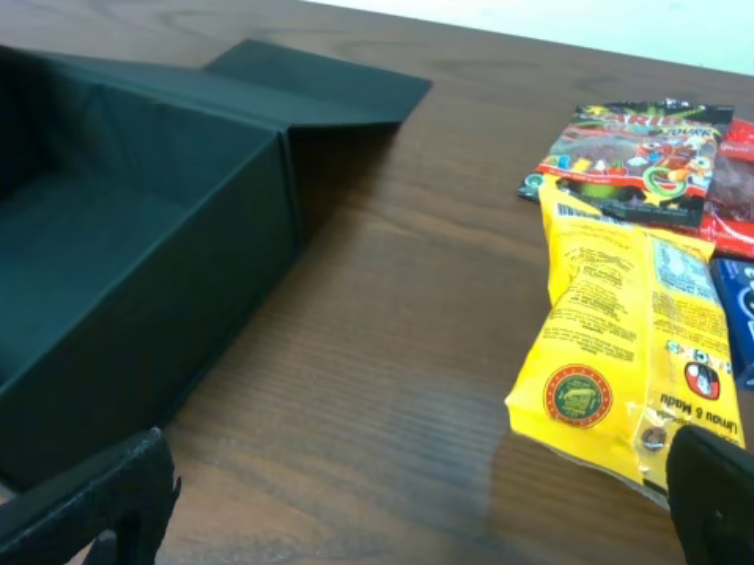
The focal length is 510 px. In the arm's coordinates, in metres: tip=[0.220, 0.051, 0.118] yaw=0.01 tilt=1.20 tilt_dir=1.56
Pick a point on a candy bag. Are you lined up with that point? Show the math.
Candy bag: at (625, 376)
Spot straight below the gripper: below the image
Gap right in the image ~ 0.094 m
Gap up in the image ~ 0.081 m
Image right, in the arm's axes = (cos(yaw), sin(yaw)) = (cos(0.01), sin(0.01)) = (1.000, 0.010)
Image up, in the arm's axes = (-sin(yaw), cos(yaw)) = (-0.010, 1.000)
Move = gap right * image right + gap up * image up = 0.094 * (1.000, 0.010) + 0.081 * (-0.010, 1.000) = (0.093, 0.082) m
New position = tip + move = (0.220, 0.051) + (0.093, 0.082) = (0.313, 0.133) m
Distance to move = sqrt(0.093**2 + 0.082**2) = 0.124 m
Lined up (within 0.02 m)? 0.124 >= 0.02, so no
